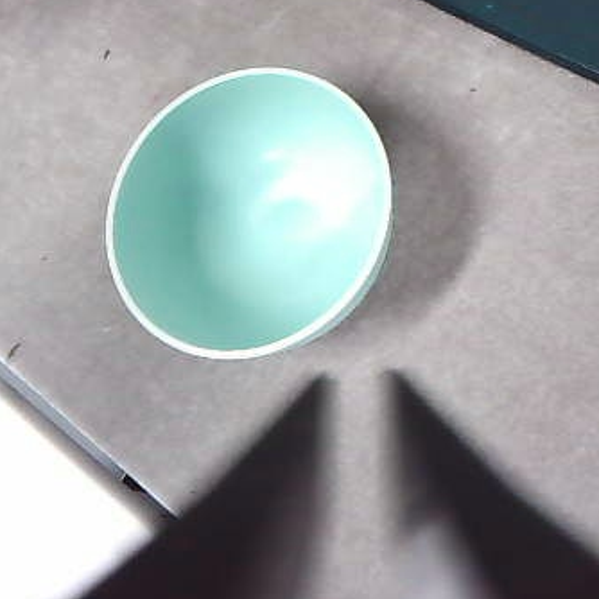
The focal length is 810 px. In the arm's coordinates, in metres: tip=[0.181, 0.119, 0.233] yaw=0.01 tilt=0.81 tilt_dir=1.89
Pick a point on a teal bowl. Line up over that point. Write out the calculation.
Teal bowl: at (248, 212)
Going straight down, the gripper lands at: (521, 485)
Error right in the picture ≈ -0.114 m
Error up in the picture ≈ 0.119 m
Picture right, in the arm's axes = (cos(yaw), sin(yaw)) = (cos(0.01), sin(0.01)) = (1.000, 0.010)
Picture up, in the arm's axes = (-sin(yaw), cos(yaw)) = (-0.010, 1.000)
Move = error right × picture right + error up × picture up = -0.114 × (1.000, 0.010) + 0.119 × (-0.010, 1.000) = (-0.115, 0.118) m
New position = tip + move = (0.181, 0.119) + (-0.115, 0.118) = (0.066, 0.237) m
Length of the move = √((-0.115)² + 0.118²) = 0.165 m
Lined up to begin with (within 0.02 m)? 0.165 ≥ 0.02, so no
